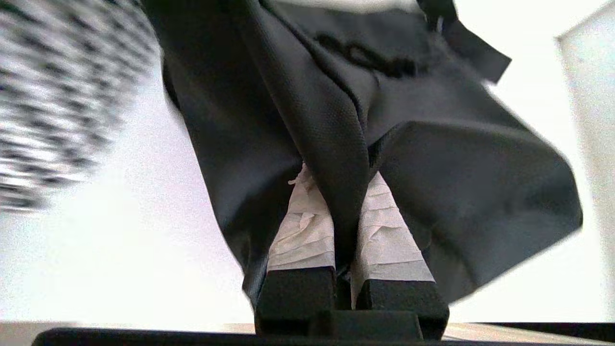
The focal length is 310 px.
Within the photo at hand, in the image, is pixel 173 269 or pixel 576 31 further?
pixel 576 31

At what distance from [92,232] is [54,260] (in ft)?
0.102

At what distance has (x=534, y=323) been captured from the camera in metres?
0.357

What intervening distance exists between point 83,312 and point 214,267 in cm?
9.7

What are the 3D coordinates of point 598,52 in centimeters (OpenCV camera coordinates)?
(46.2, -19.6, 49.3)

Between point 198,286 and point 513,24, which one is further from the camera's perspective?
point 513,24

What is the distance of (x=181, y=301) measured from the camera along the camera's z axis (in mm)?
251

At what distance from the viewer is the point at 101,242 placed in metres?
0.253

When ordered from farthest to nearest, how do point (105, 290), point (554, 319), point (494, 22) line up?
point (494, 22), point (554, 319), point (105, 290)

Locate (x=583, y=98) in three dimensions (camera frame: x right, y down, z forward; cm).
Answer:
(45.2, -12.7, 50.7)

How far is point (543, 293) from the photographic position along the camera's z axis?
374 millimetres

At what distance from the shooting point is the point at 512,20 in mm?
507

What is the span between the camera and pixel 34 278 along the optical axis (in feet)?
0.755

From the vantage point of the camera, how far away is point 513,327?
1.141 ft

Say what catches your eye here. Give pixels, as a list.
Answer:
- black bag [481, 182]
- houndstooth cloth [53, 101]

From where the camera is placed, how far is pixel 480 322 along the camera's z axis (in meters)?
0.333

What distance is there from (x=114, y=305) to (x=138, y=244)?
49 mm

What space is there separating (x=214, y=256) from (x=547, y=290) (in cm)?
39.6
